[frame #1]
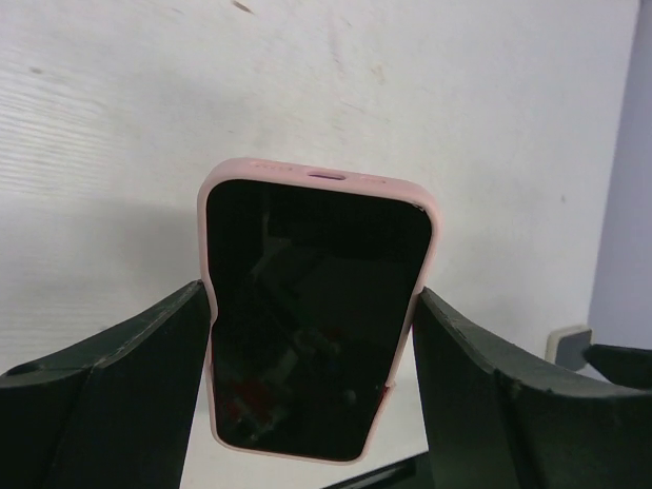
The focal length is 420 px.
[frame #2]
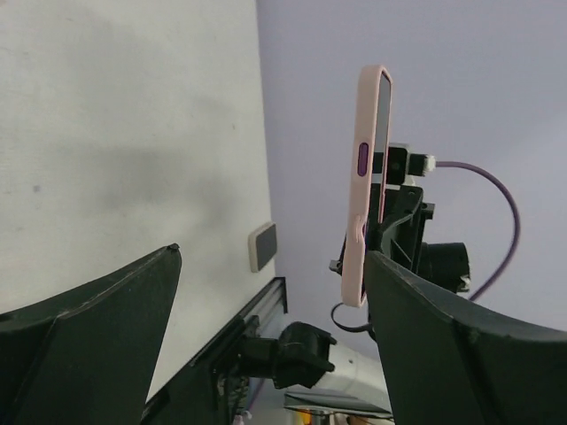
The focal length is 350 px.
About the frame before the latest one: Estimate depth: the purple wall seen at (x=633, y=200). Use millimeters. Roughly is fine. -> 717mm
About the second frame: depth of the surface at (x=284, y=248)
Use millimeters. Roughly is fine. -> 859mm
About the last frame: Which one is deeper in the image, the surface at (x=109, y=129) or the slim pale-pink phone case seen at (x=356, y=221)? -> the surface at (x=109, y=129)
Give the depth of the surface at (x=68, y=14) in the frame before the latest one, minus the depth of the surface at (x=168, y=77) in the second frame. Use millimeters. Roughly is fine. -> -217mm
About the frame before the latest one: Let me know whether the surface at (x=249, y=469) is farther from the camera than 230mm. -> yes
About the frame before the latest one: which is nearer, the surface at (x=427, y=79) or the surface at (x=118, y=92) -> the surface at (x=118, y=92)
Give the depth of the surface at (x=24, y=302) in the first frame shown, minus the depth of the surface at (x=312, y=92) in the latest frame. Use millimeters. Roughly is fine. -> -591mm
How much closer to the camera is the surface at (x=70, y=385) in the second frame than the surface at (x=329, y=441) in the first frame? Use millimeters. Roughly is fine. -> 108mm
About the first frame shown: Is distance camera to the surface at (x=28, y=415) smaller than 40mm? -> no
